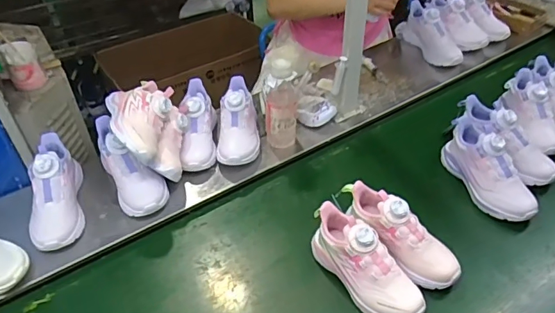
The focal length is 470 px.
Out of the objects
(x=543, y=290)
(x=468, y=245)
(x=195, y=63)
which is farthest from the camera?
(x=195, y=63)

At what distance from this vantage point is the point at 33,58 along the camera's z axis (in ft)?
3.059

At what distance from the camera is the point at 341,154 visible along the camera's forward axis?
104.3 centimetres

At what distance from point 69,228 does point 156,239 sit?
154mm

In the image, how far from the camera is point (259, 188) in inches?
37.76

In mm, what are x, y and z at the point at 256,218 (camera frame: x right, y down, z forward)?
(-42, 121, 913)

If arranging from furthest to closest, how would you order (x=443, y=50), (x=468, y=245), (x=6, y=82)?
(x=443, y=50), (x=6, y=82), (x=468, y=245)

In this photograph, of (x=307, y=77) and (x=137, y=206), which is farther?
(x=307, y=77)

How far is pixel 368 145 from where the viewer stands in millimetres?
1065

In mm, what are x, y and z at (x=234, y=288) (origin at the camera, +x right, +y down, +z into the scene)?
(-72, 224, 790)

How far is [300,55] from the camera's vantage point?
60.08 inches

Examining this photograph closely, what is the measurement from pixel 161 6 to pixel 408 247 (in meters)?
1.938

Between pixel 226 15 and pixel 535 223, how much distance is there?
1.698 meters

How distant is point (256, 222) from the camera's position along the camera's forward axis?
905 millimetres

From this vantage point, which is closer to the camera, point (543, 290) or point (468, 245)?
point (543, 290)

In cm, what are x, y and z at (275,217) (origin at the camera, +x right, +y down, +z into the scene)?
(-0.4, 11.9, 90.6)

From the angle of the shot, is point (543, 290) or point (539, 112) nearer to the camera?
point (543, 290)

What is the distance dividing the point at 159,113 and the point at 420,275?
1.792ft

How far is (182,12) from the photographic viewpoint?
2324 mm

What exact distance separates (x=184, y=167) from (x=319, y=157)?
11.84 inches

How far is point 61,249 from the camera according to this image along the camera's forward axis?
0.830 m

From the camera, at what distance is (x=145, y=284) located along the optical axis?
81.1cm

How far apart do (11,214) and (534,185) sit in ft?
3.372
